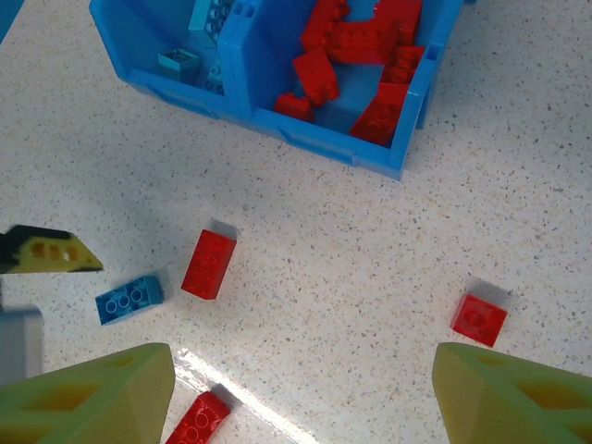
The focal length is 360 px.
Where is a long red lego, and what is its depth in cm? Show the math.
Pixel: (215, 249)
Opposite edges: (197, 295), (219, 235)
Span in the image = sqrt((219 - 197)^2 + (295 - 235)^2) = 64 px
Actual span ≈ 6.2 cm
Depth = focal length * actual span / span in the image = 360 * 6.2 / 64 = 34.9 cm
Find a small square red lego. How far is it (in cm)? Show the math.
Pixel: (479, 319)
Opposite edges: (470, 338), (486, 303)
Span in the image = sqrt((486 - 470)^2 + (338 - 303)^2) = 38 px
Actual span ≈ 3.1 cm
Depth = focal length * actual span / span in the image = 360 * 3.1 / 38 = 29.4 cm
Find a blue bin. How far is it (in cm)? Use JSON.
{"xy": [260, 43], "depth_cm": 29.6}
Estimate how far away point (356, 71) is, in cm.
36.3
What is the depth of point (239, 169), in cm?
38.4
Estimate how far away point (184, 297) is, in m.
0.377
